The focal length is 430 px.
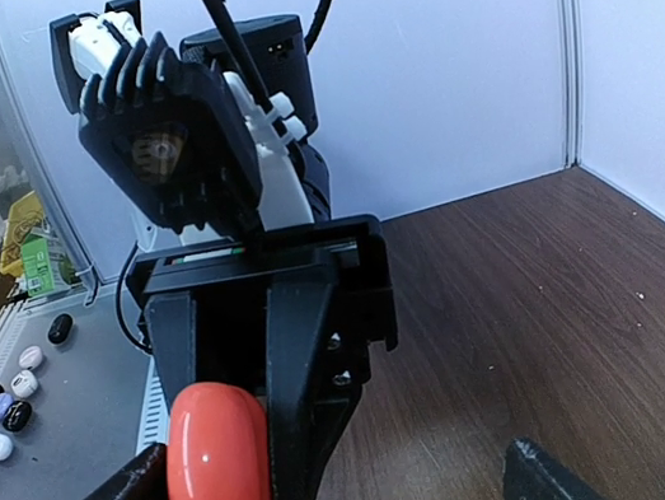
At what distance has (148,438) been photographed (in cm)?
44.7

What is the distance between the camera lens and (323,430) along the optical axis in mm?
139

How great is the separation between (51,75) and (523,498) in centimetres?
77.5

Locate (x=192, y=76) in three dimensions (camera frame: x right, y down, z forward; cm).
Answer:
(-3.1, -3.8, 8.6)

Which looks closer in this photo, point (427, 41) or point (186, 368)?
point (186, 368)

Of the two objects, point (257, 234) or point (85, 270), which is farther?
point (85, 270)

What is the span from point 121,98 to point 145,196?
0.110ft

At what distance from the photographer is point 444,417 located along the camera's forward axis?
40.7 centimetres

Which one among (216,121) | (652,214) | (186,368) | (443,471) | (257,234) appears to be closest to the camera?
(216,121)

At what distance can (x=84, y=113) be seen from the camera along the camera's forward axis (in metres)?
0.084

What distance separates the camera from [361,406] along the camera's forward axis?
0.441 metres

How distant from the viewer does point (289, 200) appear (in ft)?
0.503

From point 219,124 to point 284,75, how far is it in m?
0.109

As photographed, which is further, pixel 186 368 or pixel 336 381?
pixel 336 381

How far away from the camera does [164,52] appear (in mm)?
84

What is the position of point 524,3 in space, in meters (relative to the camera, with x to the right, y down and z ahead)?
(0.354, -0.453, 0.650)

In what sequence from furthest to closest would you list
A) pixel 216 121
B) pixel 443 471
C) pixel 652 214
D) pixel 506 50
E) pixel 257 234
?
pixel 506 50
pixel 652 214
pixel 443 471
pixel 257 234
pixel 216 121

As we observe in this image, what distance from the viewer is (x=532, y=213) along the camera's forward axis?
26.60 inches

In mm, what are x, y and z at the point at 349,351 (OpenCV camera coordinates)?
(6, 37, 156)

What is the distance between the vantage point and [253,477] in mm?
88

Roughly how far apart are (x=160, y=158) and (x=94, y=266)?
76.9 centimetres

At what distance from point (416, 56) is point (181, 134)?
67.7cm

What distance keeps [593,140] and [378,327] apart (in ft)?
2.651
